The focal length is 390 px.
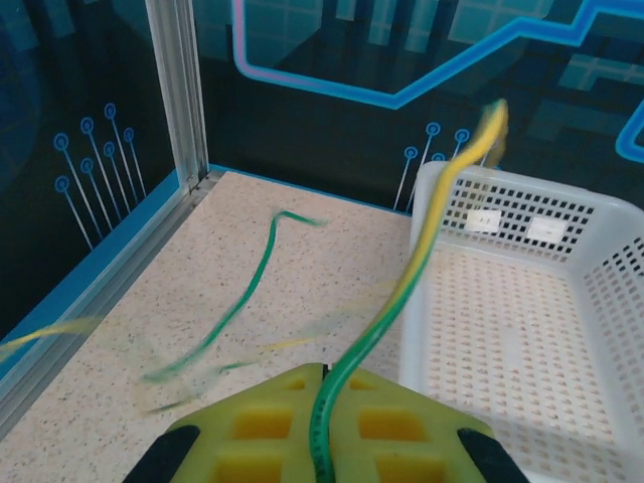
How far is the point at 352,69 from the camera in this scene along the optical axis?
474 millimetres

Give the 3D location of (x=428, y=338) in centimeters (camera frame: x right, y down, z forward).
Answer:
(11.0, 10.1, 40.6)

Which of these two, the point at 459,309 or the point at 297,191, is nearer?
the point at 459,309

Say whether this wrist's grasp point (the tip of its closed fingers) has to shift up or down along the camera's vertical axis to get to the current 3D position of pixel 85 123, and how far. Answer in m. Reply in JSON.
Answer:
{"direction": "up", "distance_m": 0.158}

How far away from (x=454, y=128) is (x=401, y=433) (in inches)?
18.69

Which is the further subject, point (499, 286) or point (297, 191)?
point (297, 191)

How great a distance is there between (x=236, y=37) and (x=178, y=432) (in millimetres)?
515

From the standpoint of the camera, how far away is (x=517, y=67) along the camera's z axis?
42.5 centimetres

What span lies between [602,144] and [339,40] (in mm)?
329

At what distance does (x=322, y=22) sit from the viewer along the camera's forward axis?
0.45 meters

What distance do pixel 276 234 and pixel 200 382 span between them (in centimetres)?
20.9

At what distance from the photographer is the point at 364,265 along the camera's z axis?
0.48 meters

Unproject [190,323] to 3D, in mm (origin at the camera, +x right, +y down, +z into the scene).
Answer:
(-133, 84, 397)

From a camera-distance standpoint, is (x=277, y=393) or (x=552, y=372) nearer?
(x=277, y=393)

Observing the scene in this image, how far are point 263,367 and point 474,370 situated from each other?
0.680 feet

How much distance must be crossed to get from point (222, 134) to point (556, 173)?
460 millimetres

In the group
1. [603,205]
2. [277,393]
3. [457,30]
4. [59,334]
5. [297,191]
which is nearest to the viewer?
[277,393]

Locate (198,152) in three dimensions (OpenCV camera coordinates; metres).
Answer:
(-0.189, -0.136, 0.599)

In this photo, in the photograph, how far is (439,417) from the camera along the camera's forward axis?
0.07m

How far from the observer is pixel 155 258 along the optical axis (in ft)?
1.50

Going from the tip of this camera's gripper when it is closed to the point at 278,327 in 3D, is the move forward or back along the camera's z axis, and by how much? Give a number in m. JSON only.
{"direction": "forward", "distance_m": 0.312}

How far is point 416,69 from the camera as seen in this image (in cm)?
45.5

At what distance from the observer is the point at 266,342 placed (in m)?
0.39

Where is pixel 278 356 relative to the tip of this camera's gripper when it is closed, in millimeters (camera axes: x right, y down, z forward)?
(-44, 78, 288)

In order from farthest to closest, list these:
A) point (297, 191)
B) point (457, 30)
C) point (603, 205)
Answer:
point (297, 191)
point (603, 205)
point (457, 30)

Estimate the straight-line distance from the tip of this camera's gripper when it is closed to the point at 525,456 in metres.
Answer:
0.33

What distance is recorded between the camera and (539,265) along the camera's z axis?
1.638 feet
